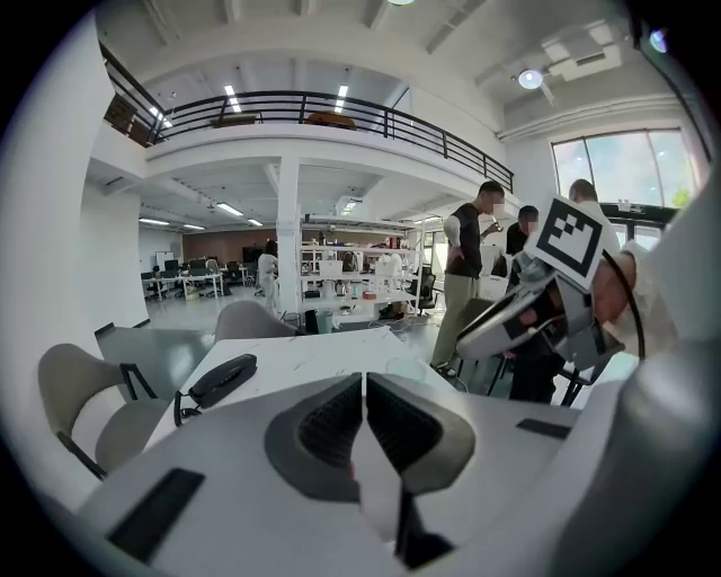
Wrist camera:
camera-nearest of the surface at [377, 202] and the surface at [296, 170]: The surface at [296, 170].
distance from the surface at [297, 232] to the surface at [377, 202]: 9.0 feet.
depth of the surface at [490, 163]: 9.7 feet.
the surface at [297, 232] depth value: 7.0 feet.
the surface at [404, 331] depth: 8.4 feet.
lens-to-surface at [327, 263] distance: 7.7 feet.
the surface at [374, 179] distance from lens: 9.4 feet.
